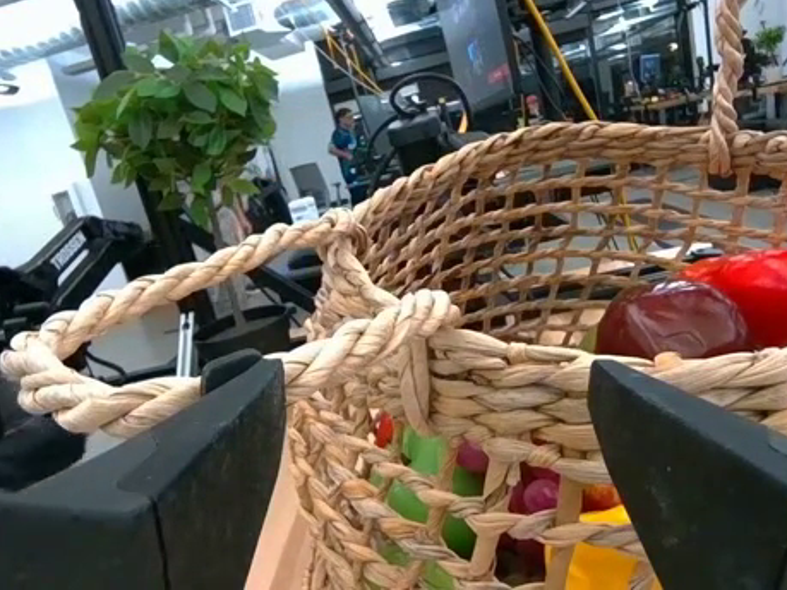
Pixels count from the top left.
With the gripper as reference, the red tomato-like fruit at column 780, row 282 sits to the right.
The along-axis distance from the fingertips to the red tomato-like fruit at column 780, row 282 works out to 17.2 cm.
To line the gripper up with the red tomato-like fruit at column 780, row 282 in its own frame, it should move 18.7 cm to the right and 4.3 cm down.
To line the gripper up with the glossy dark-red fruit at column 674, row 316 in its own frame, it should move 11.8 cm to the right and 4.9 cm down.
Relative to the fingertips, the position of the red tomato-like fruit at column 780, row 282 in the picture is higher.
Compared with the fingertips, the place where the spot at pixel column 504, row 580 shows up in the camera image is lower.
